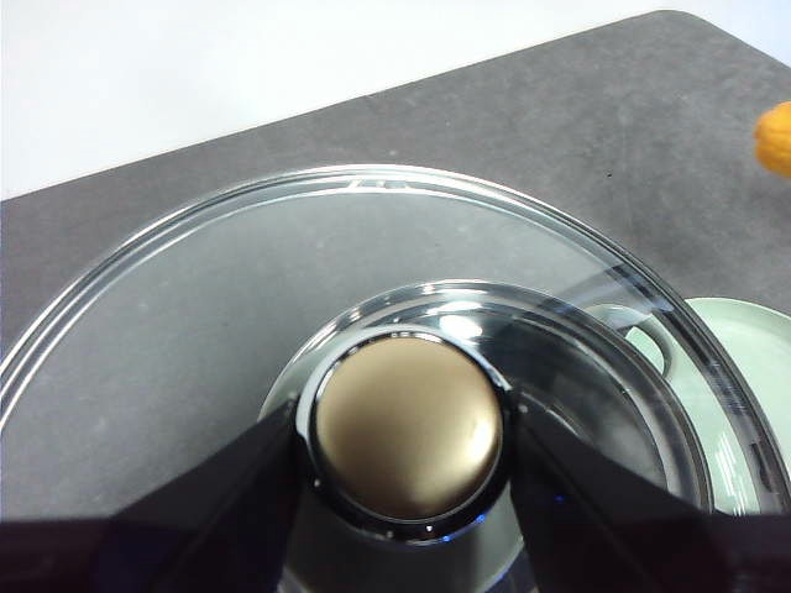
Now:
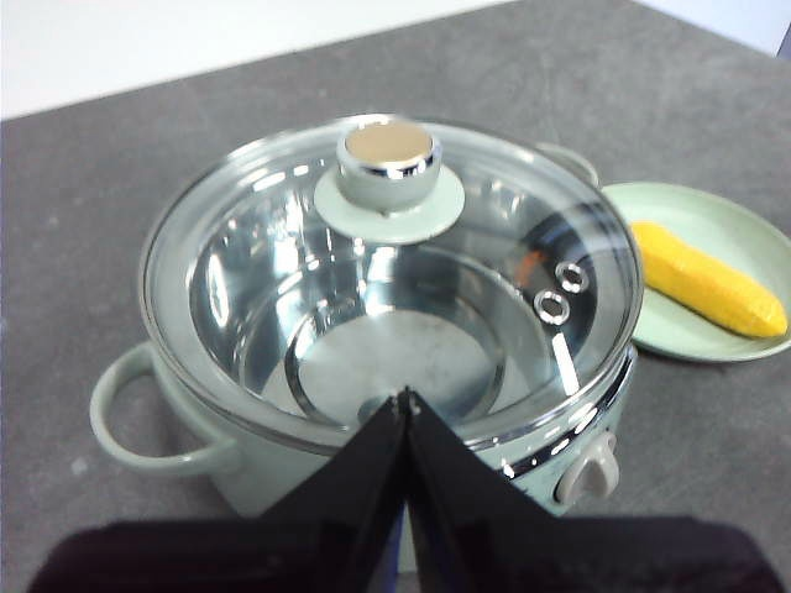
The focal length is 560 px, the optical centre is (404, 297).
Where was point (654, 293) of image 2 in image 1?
hidden
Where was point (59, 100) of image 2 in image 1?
[140, 155]
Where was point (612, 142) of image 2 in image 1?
[690, 228]
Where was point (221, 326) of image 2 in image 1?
hidden
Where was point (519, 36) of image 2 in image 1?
[597, 80]
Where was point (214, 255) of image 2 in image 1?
hidden
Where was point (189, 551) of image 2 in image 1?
on the gripper
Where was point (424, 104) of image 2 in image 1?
[495, 170]
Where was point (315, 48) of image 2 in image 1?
[386, 93]
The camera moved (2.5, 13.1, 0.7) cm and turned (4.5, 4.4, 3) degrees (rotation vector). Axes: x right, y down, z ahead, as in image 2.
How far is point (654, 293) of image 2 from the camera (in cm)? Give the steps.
In image 1: hidden, so can't triangulate
Estimated depth ≈ 44.6 cm
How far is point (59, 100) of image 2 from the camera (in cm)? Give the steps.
In image 1: (140, 155)
Lens distortion: small
With the camera's turn undone = (140, 155) rotated by (-4.5, -4.4, -3) degrees = (84, 212)
Shift in y = 212 − 100 = 112 px
Pixels from centre = 212 − 297 = -85 px
Depth = (focal length × move down − pixels from centre × move ahead) ÷ shift = (560 × 13.1 − (-85) × 0.7) ÷ 112 = (7336 − (-59.5)) ÷ 112 = 7395.5 ÷ 112 = 66.0 cm
